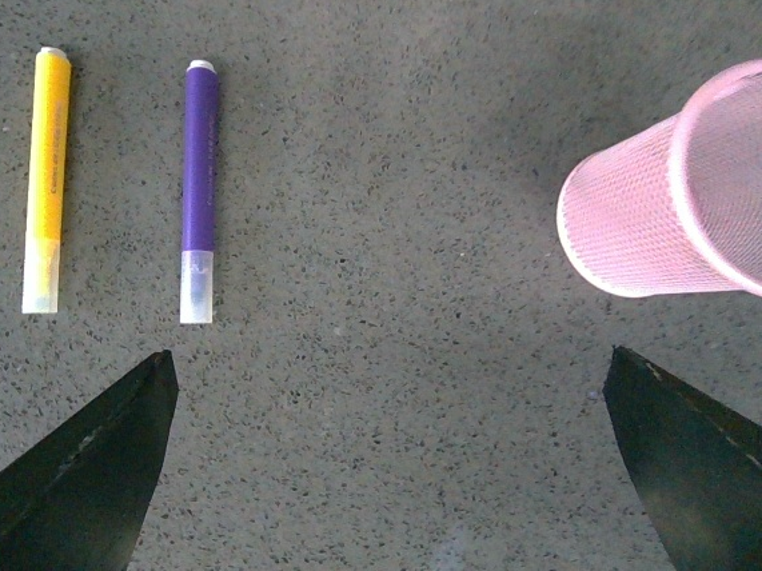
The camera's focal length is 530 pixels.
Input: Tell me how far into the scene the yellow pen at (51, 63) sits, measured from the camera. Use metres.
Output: roughly 0.261 metres
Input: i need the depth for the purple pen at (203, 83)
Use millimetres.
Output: roughly 266 millimetres
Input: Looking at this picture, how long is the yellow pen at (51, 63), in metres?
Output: roughly 0.130 metres
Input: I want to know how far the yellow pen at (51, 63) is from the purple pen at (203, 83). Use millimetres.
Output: roughly 75 millimetres
